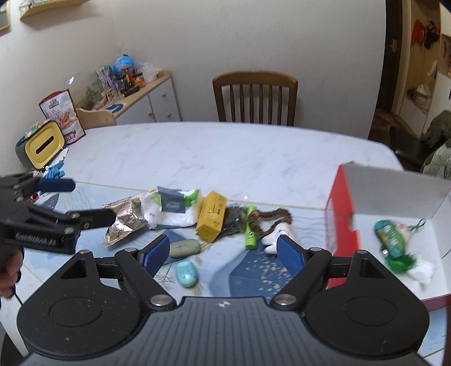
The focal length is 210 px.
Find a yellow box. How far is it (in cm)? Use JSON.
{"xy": [213, 217], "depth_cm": 33.2}
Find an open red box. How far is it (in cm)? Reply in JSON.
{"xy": [342, 214], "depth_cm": 24.9}
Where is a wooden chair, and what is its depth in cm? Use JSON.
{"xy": [255, 78], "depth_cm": 99.1}
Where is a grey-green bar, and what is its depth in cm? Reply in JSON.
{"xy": [185, 248], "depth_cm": 31.8}
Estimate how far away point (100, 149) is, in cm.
62.2
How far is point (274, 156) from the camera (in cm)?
48.3
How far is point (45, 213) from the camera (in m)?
0.118
